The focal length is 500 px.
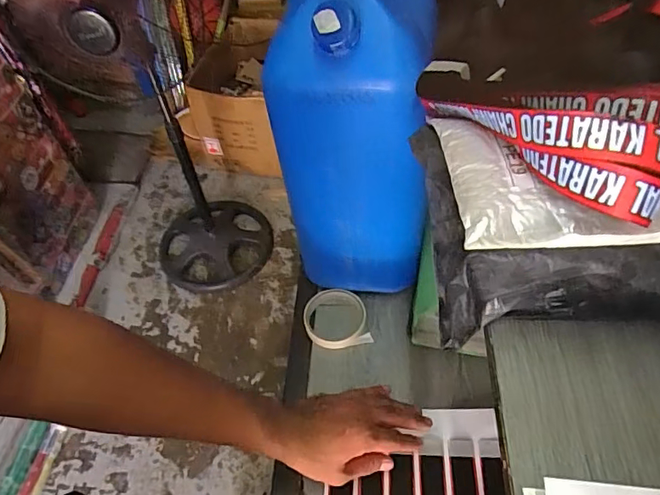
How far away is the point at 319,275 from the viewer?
72.5 cm

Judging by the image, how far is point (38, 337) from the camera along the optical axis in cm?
36.3

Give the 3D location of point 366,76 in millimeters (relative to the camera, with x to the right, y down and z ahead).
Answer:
(34, -156, 455)

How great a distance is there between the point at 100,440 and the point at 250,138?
1.17 meters

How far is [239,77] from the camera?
2.17 meters

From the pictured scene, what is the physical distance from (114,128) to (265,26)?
82.5cm

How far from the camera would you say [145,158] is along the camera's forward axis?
87.91 inches

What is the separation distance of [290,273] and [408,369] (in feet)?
3.82

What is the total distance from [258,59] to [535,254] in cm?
212.3

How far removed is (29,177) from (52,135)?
0.613ft

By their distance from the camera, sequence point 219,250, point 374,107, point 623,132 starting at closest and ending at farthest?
point 623,132 → point 374,107 → point 219,250

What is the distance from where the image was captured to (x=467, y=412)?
2.005 feet

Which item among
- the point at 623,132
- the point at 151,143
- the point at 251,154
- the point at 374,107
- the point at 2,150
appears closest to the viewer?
the point at 623,132

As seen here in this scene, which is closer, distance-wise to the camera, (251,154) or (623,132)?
(623,132)

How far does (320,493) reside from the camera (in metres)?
0.58

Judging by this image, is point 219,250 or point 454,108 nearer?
point 454,108

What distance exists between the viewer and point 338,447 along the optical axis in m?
0.51

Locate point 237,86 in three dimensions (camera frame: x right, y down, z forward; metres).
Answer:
(-0.400, -0.699, 2.164)

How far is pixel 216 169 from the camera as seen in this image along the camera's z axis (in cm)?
213.4

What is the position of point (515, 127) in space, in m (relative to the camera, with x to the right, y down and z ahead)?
(0.112, -0.073, 0.302)

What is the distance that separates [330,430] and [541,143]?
0.36m

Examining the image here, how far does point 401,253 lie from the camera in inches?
25.50

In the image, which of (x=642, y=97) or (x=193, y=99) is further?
(x=193, y=99)
